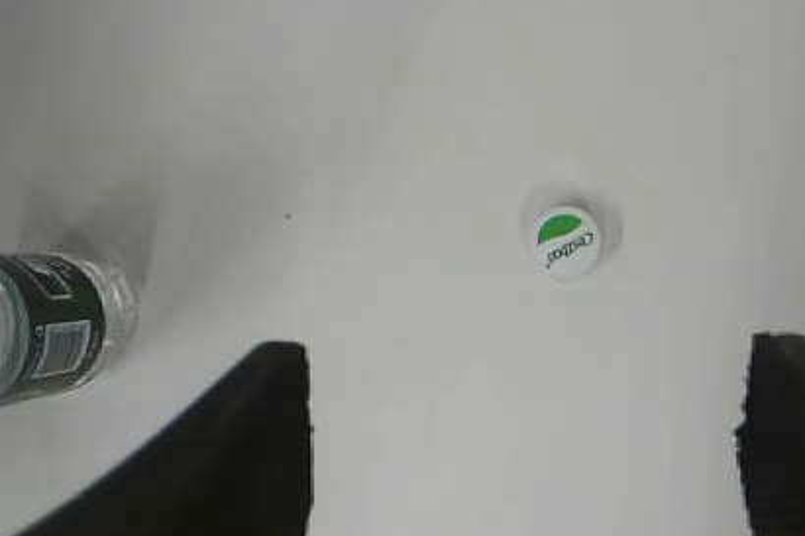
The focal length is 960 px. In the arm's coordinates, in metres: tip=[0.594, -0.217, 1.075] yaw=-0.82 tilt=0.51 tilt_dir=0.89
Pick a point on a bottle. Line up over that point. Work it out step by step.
Bottle: at (4, 326)
Where the gripper would land: (573, 316)
Offset right in the image ≈ -0.194 m
Offset up in the image ≈ 0.002 m
Image right, in the arm's axes = (cos(yaw), sin(yaw)) = (cos(-0.82), sin(-0.82)) = (0.682, -0.731)
Image up, in the arm's axes = (-sin(yaw), cos(yaw)) = (0.731, 0.682)
Move = offset right × image right + offset up × image up = -0.194 × (0.682, -0.731) + 0.002 × (0.731, 0.682) = (-0.131, 0.143) m
Goal = tip + move = (0.594, -0.217) + (-0.131, 0.143) = (0.463, -0.074) m
Distance to move = √((-0.131)² + 0.143²) = 0.194 m
Lined up to begin with (within 0.02 m)? 0.194 ≥ 0.02, so no
